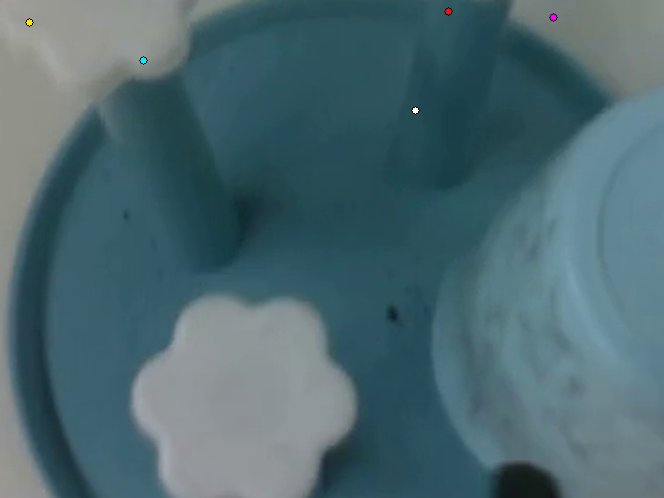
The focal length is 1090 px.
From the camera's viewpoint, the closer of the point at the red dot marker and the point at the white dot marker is the point at the red dot marker.
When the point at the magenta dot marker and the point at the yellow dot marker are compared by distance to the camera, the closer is the point at the yellow dot marker.
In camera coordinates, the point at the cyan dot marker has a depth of 7.1 in.
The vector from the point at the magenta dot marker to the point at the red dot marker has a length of 5.0 in.
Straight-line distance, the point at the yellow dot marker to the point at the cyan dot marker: 0.7 in.
